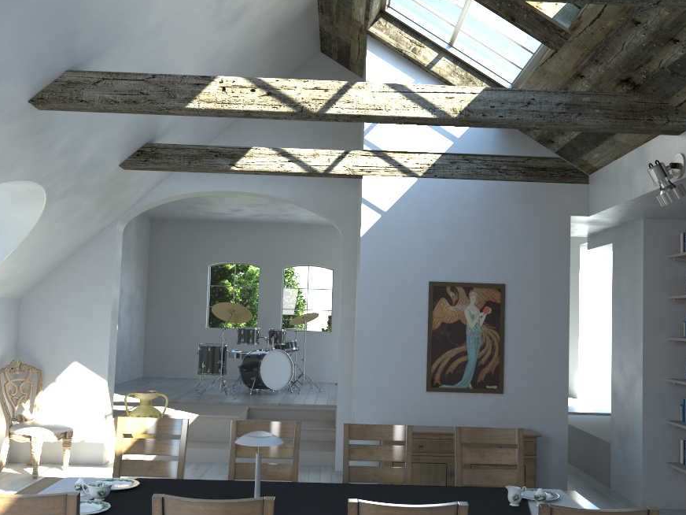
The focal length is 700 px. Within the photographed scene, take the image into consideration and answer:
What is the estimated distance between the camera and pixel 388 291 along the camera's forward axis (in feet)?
21.9

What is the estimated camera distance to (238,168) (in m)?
6.78

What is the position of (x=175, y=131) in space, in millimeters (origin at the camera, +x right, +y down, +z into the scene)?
(-1681, -1264, 7056)

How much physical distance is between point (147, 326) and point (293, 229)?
3.24 metres

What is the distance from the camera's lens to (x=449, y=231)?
22.1 feet

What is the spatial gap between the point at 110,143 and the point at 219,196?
4157 millimetres

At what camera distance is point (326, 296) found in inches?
519

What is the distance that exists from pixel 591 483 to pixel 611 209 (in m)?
3.14

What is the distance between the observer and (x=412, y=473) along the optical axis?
6.19 m

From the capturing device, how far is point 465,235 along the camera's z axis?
6.73m

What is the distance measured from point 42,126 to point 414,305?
3549mm

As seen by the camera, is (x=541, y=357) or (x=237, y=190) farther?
(x=237, y=190)

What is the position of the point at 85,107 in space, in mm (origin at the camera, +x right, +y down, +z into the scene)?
(-1779, -1034, 4881)

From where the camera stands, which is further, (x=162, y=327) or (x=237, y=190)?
(x=162, y=327)

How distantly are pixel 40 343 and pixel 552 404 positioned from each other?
18.2 ft

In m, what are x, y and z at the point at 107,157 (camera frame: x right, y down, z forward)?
(-2.15, -0.91, 6.45)

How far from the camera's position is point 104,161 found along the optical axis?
21.2 ft

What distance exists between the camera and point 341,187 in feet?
26.4

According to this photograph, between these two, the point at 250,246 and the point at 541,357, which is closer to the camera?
the point at 541,357

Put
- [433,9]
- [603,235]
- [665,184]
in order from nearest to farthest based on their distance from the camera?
[665,184] → [433,9] → [603,235]

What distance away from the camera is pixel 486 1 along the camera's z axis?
16.6ft

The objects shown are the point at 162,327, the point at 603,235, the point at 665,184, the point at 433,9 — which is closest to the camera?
the point at 665,184

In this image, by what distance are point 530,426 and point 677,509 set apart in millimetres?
1590
